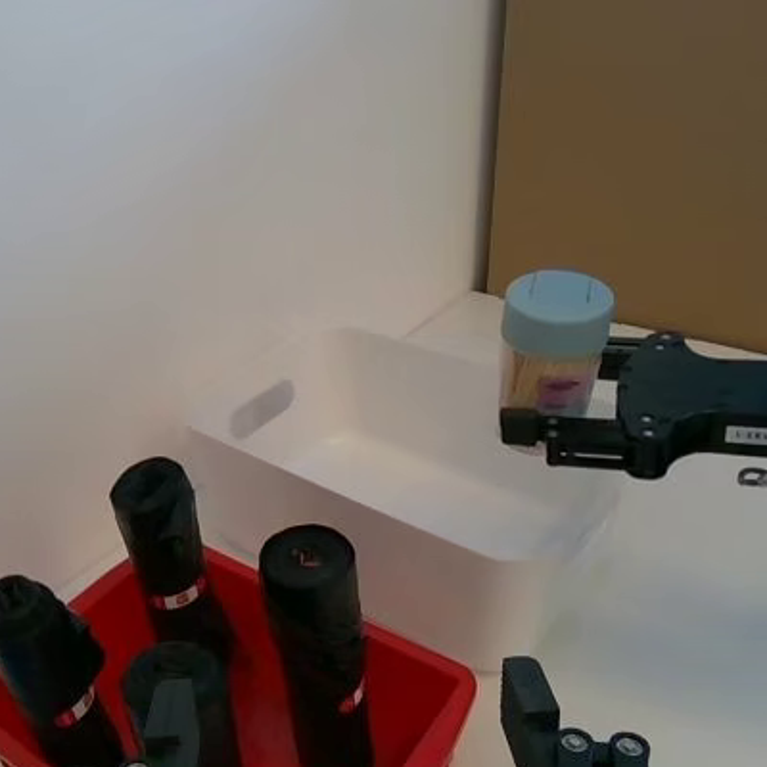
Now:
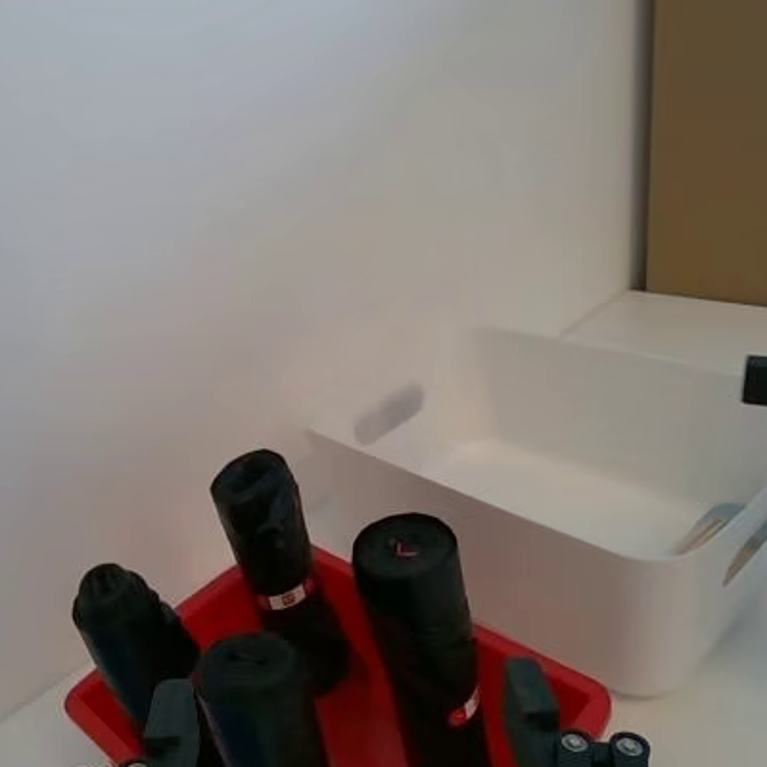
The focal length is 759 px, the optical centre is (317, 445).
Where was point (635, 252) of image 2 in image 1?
[478, 254]
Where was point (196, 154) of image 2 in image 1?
[84, 149]
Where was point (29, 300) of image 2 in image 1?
out of view
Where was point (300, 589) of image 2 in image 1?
[193, 589]
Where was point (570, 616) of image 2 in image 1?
[437, 606]
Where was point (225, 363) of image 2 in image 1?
[105, 358]
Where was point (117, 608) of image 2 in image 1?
[28, 621]
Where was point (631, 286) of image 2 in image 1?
[474, 286]
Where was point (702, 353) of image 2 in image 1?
hidden
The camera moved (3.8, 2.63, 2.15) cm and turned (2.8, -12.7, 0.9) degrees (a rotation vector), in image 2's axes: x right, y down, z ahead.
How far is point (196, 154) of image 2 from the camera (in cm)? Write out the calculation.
In image 1: (84, 149)
Lens distortion: small
Without the rotation = (84, 149) rotated by (-2.8, 12.7, -0.9) degrees = (257, 204)
Disparity in x = 257 - 196 = 61 px
Pixels from centre = 257 - 317 = -60 px
Depth = (focal length · move right - pixels from centre · move ahead) / disparity = (759 · 3.8 - (-60) · 2.15) / 61 = (2884.2 - (-129)) / 61 = 3013.2 / 61 = 49.4 cm
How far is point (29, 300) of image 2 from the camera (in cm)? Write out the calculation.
In image 1: out of view, so can't triangulate
Depth by eye ≈ 45.2 cm
